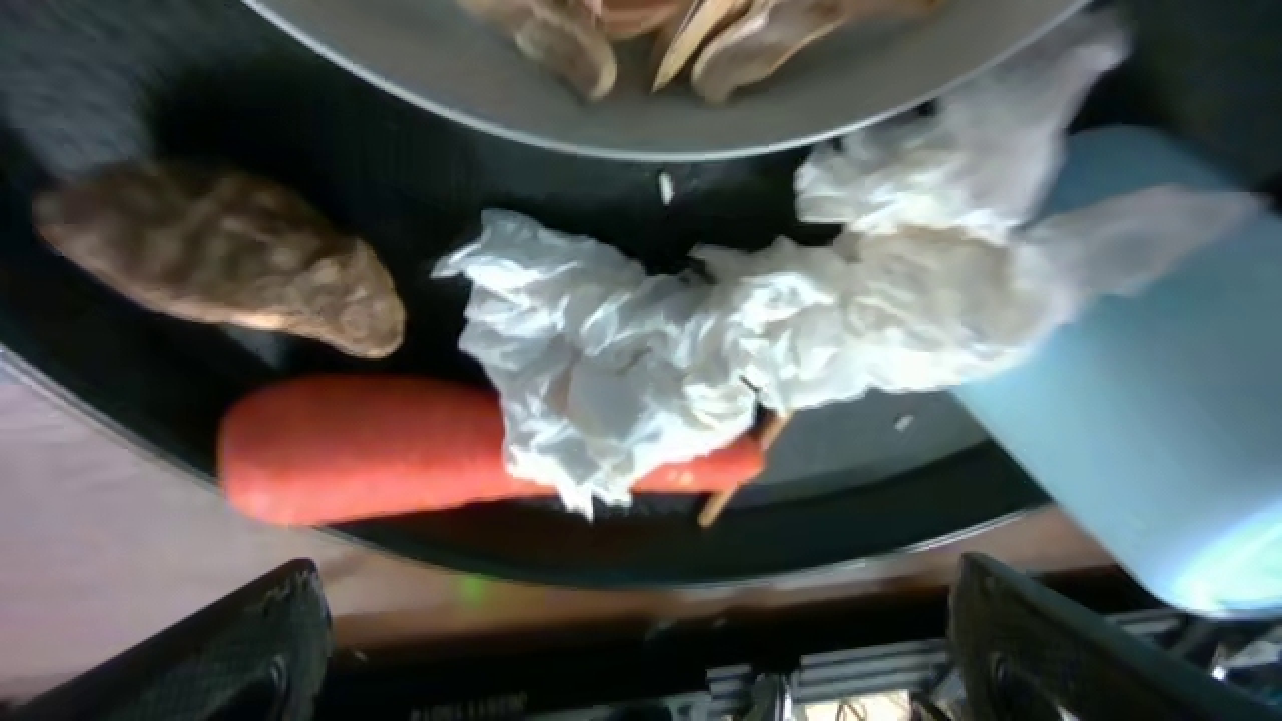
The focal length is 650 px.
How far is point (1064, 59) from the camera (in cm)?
12.5
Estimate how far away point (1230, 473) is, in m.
0.12
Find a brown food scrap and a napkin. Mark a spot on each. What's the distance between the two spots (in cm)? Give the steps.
Brown food scrap: at (223, 247), depth ≈ 11.1 cm
Napkin: at (662, 349), depth ≈ 14.6 cm
Difference across the image ≈ 7.8 cm
Depth difference = 14.6 - 11.1 = 3.5 cm
Distance = √(difference across the image² + depth difference²) = √(7.8² + 3.5²) = 8.5 cm
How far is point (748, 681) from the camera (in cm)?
29.3
